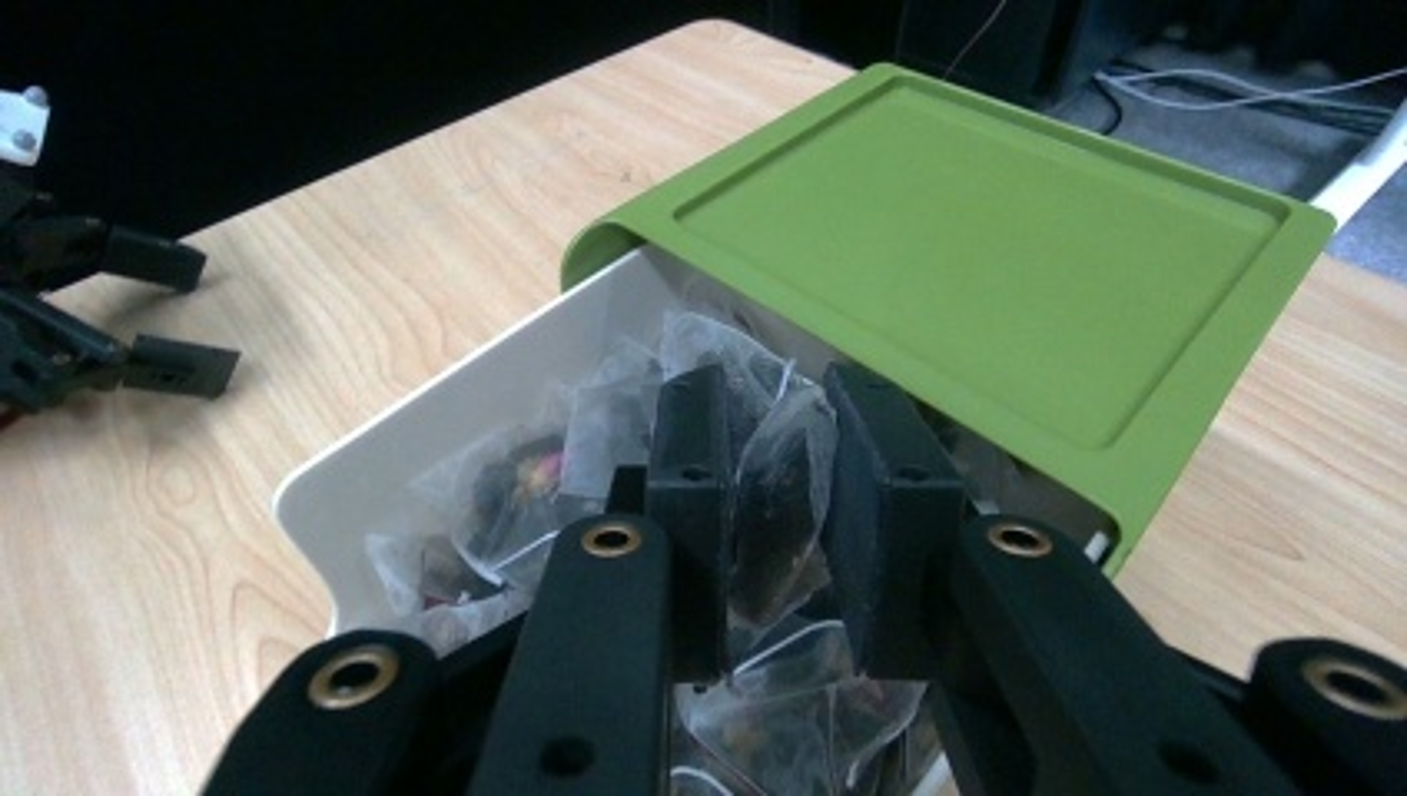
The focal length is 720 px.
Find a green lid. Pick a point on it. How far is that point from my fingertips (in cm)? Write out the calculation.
Where the fingertips would meet: at (758, 453), depth ≈ 11.2 cm
Green lid: at (1056, 276), depth ≈ 17.0 cm
Forward = object depth - fingertip depth = 17.0 - 11.2 = 5.8 cm
Right of the fingertips ≈ 7.5 cm
Down from the fingertips ≈ -3.7 cm
Straight-line distance = √(forward² + right² + down²) = √(5.8² + 7.5² + (-3.7)²) = 10.2 cm
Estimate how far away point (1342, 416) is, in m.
0.293
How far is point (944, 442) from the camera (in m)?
0.157
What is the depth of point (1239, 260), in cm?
17.1
